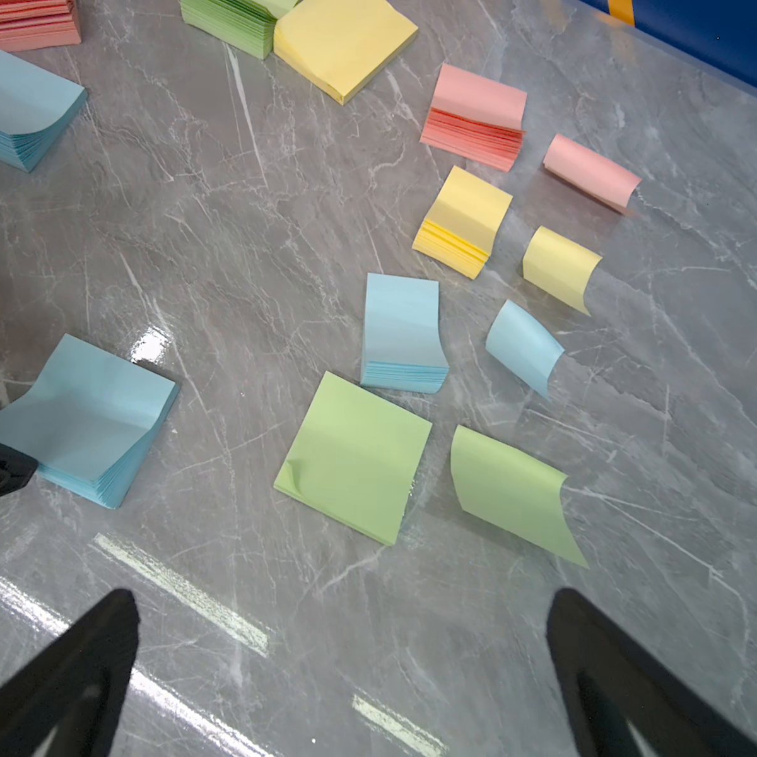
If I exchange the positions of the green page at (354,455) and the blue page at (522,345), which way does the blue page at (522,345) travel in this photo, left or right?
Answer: left
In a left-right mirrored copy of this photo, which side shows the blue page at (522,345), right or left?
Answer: left
